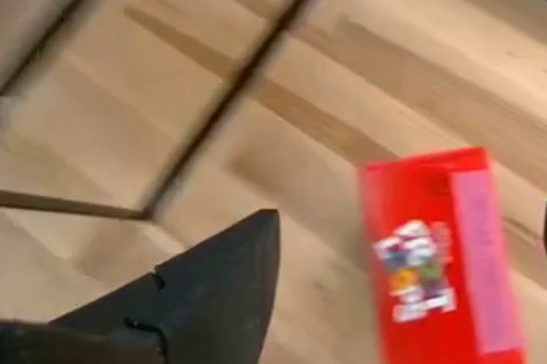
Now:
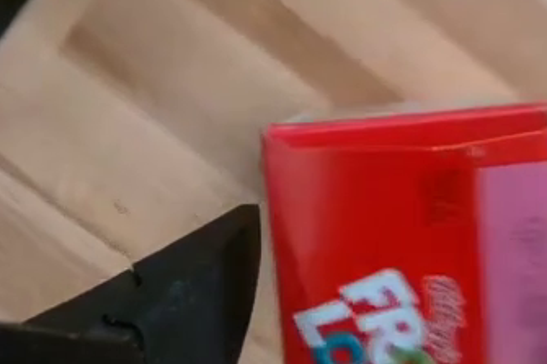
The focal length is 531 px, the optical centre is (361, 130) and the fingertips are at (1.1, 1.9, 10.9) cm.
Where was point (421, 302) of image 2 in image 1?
[431, 234]
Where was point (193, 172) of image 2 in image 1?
[308, 245]
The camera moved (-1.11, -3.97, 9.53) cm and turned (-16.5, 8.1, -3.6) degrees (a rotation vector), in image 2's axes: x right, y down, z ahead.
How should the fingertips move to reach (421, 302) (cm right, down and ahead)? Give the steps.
Same point in image 1: (431, 234)
Lens distortion: small
Without the rotation = (431, 234) rotated by (16.5, -8.1, 3.6) degrees = (353, 81)
Parallax in y = 81 - 302 = -221 px
Pixels from centre = 81 - 130 = -49 px
Depth = (focal length * move down - pixels from centre * move ahead) / parallax = (531 * (-3.97) - (-49) * 9.53) / (-221) = (-2108.07 - (-466.97)) / (-221) = -1641.1 / (-221) = 7.4 cm
Right of the camera = (x - centre x) * depth / focal length = (421 - 361) * 7.4 / 531 = 0.8 cm
Down from the camera = (y - centre y) * depth / focal length = (302 - 130) * 7.4 / 531 = 2.4 cm
From the fingertips = (right, down, depth) - fingertips = (0.8, 2.4, 7.4) - (1.1, 1.9, 10.9) = (-0.3, 0.5, -3.5) cm
Would the fingertips close on that exact spot? maybe
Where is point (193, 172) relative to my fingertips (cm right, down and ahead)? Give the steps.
Same point in image 1: (308, 245)
Lens distortion: small
Without the rotation = (308, 245) rotated by (16.5, -8.1, 3.6) degrees = (230, 85)
Parallax in y = 85 - 172 = -87 px
Pixels from centre = 85 - 130 = -45 px
Depth = (focal length * move down - pixels from centre * move ahead) / parallax = (531 * (-3.97) - (-45) * 9.53) / (-87) = (-2108.07 - (-428.85)) / (-87) = -1679.22 / (-87) = 19.3 cm
Right of the camera = (x - centre x) * depth / focal length = (193 - 361) * 19.3 / 531 = -6.1 cm
Down from the camera = (y - centre y) * depth / focal length = (172 - 130) * 19.3 / 531 = 1.5 cm
From the fingertips = (right, down, depth) - fingertips = (-6.1, 1.5, 19.3) - (1.1, 1.9, 10.9) = (-7.2, -0.4, 8.4) cm
Would the fingertips close on that exact spot? no
